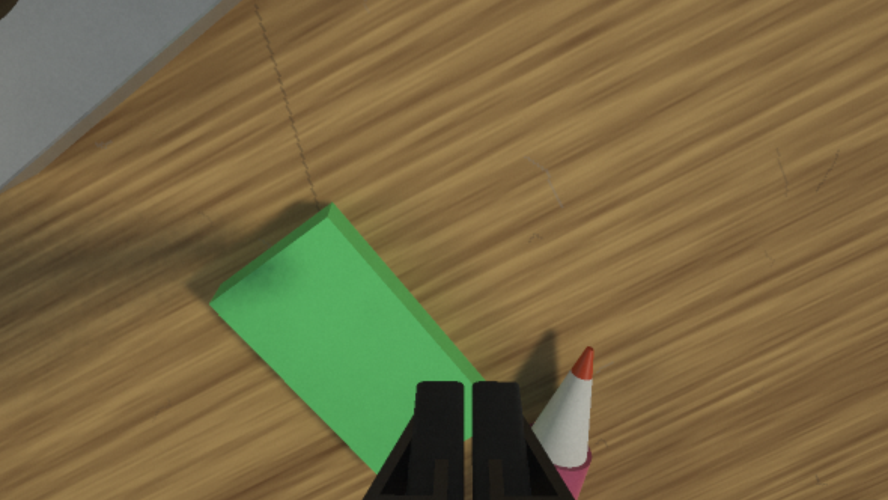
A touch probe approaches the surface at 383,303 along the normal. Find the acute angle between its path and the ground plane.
90°

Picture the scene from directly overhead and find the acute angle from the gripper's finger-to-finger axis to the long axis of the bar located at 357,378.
55°

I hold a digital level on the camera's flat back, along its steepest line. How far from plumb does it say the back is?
66°

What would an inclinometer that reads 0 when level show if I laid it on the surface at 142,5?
0°

